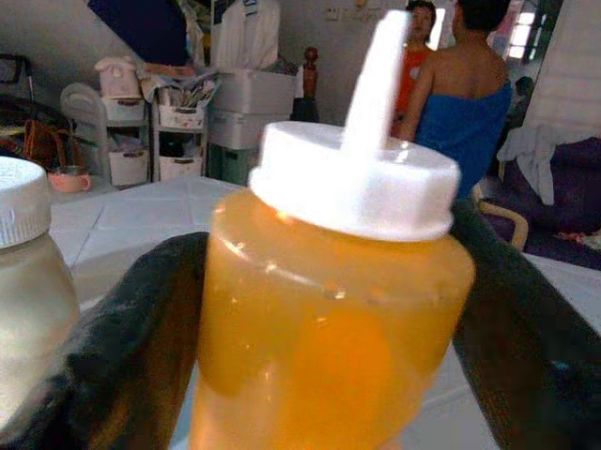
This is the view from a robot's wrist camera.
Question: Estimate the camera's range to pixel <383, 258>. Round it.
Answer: Roughly 6 cm from the viewpoint.

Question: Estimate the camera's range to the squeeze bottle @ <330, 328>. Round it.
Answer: Roughly 6 cm from the viewpoint.

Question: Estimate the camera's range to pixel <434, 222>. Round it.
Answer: Roughly 6 cm from the viewpoint.

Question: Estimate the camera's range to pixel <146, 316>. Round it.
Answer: Roughly 6 cm from the viewpoint.

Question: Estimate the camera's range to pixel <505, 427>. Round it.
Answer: Roughly 7 cm from the viewpoint.

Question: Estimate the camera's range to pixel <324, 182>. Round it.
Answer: Roughly 6 cm from the viewpoint.

